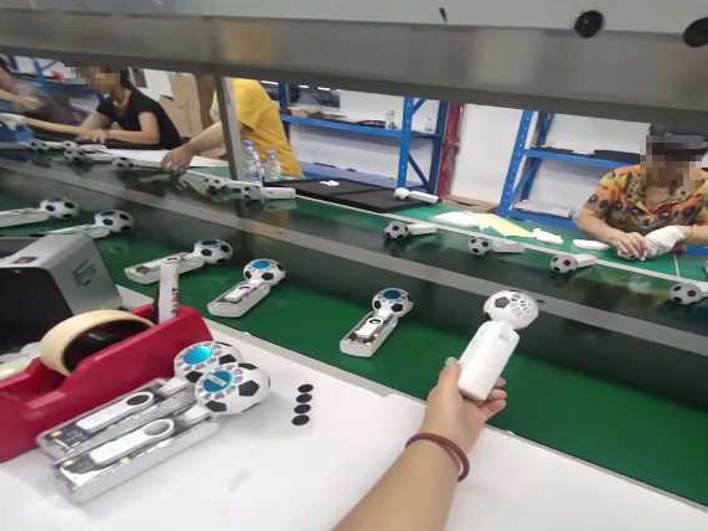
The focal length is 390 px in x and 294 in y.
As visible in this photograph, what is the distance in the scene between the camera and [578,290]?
4.000 ft

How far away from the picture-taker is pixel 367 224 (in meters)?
1.474

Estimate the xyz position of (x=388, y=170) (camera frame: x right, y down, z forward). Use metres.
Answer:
(0.365, -1.250, 4.059)

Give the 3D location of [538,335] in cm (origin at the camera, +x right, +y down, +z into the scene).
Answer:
(67.4, 34.1, 131.2)

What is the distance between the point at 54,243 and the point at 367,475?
517mm

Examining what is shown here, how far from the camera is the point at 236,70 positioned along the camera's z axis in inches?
56.89

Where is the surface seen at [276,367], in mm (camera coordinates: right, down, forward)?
(-92, 169, 516)

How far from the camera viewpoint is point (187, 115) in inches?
236.86

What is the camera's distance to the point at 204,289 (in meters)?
0.848

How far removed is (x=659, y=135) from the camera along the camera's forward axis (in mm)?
923

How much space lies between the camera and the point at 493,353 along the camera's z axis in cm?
39.0

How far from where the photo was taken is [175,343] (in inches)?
19.69

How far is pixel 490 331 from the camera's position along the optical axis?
1.335 ft
